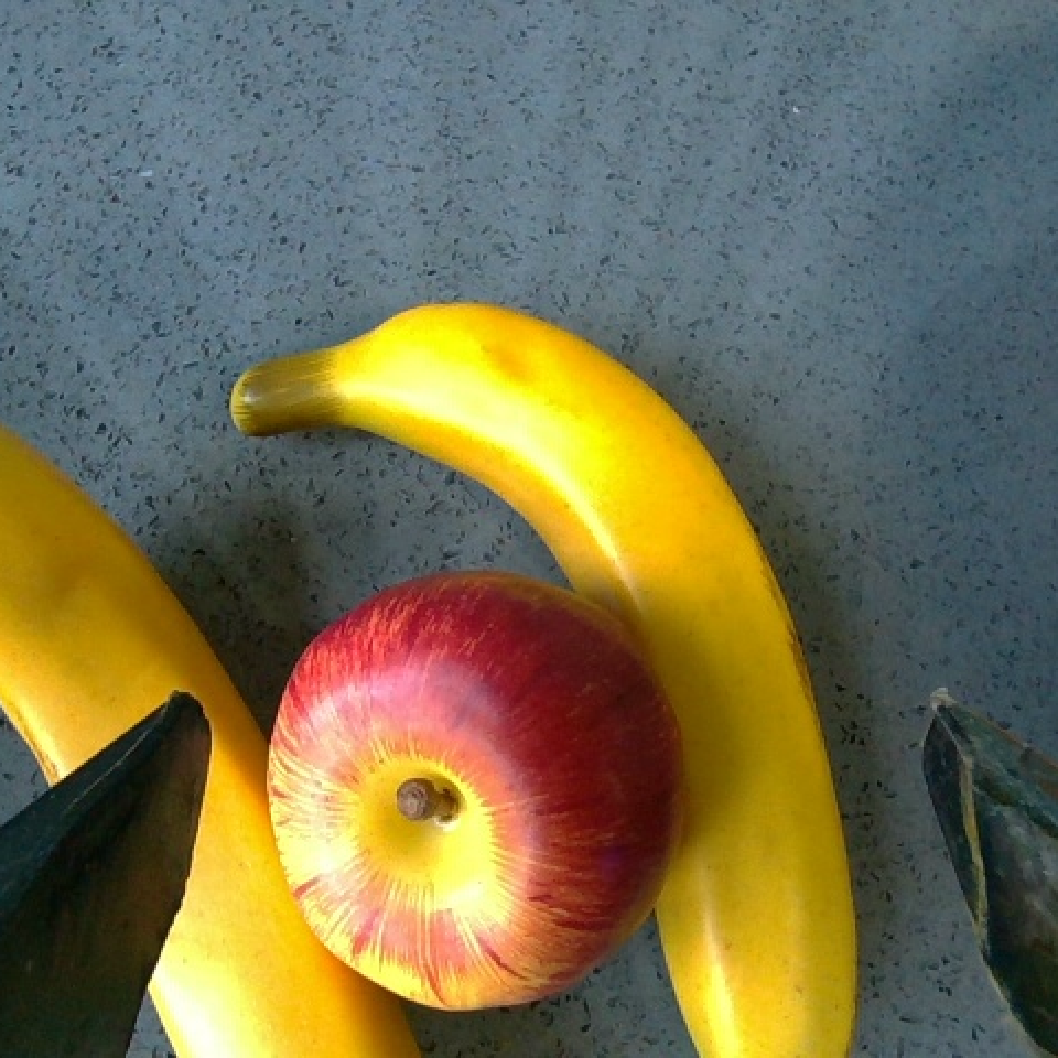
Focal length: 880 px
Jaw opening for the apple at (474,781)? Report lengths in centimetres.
My estimate is 6.7 cm.
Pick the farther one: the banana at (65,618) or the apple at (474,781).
The banana, it's more distant.
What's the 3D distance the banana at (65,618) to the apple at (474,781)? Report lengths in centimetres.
Around 8.6 cm.
